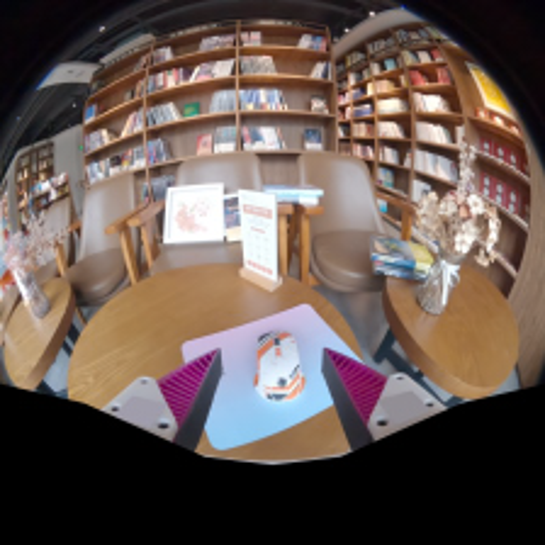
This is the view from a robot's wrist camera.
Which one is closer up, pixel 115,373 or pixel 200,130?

pixel 115,373

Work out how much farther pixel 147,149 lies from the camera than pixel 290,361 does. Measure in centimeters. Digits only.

114.2

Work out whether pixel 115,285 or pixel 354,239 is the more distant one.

pixel 354,239

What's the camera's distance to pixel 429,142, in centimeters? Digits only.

131.2

